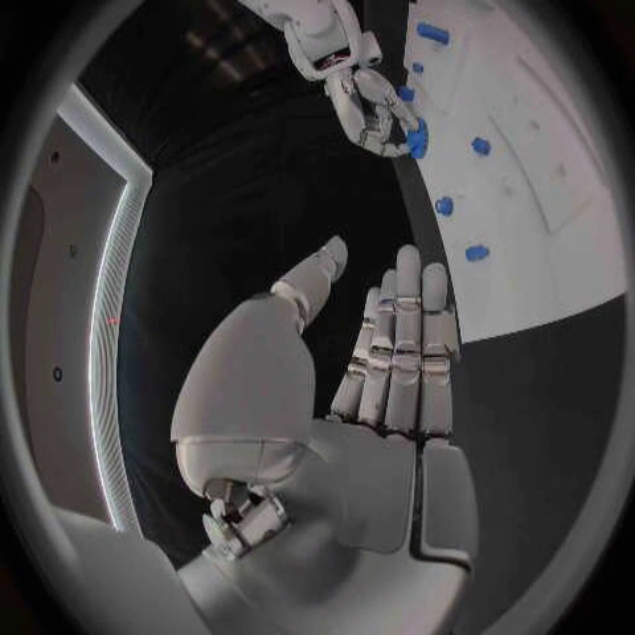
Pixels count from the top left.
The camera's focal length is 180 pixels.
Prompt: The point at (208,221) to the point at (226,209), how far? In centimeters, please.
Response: 12.4 centimeters.

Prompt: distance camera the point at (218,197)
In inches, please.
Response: 33.2 inches.

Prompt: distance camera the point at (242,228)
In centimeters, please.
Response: 77.6 centimeters.

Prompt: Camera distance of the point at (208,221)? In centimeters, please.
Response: 82.4 centimeters.

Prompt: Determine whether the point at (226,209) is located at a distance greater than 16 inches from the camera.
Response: Yes.

